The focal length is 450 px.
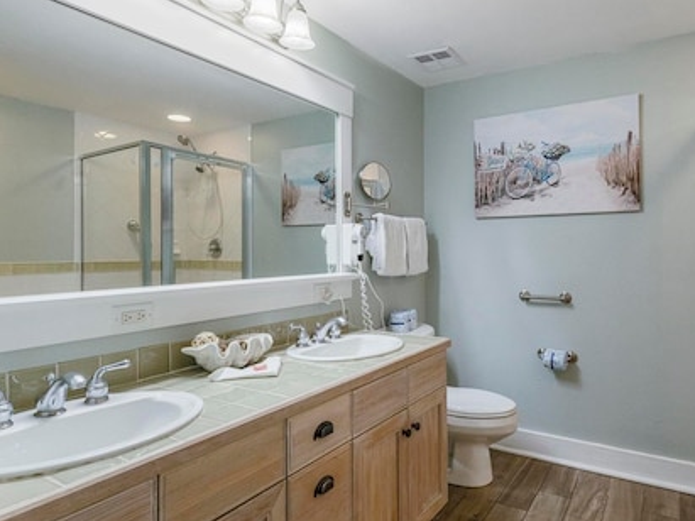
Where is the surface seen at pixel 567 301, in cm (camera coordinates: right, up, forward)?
(126, -23, 250)

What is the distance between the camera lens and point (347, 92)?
7.55 feet

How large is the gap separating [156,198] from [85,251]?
0.29 meters

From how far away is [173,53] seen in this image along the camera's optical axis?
1.58 meters

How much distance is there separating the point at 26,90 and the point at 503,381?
263cm

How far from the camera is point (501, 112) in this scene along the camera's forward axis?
2.68 meters

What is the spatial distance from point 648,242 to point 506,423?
47.5 inches

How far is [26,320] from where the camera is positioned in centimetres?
126

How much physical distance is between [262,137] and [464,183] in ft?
4.67

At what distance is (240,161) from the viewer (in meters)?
1.89

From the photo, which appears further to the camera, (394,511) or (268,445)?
(394,511)

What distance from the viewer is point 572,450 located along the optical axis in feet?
8.28

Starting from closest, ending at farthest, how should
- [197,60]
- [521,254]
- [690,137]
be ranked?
[197,60] < [690,137] < [521,254]

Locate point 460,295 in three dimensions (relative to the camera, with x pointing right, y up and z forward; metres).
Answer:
(0.75, -0.22, 2.90)

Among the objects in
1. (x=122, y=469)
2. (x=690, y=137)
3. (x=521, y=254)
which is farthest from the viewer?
(x=521, y=254)

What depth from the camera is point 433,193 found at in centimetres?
298

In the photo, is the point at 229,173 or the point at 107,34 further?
the point at 229,173

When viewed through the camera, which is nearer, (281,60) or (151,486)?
(151,486)

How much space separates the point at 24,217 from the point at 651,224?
2.65 metres

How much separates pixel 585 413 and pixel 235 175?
7.35ft

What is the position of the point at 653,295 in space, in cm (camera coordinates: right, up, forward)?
(162, -18, 226)

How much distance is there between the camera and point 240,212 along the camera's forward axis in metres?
1.90

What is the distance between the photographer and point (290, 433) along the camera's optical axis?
4.24 feet
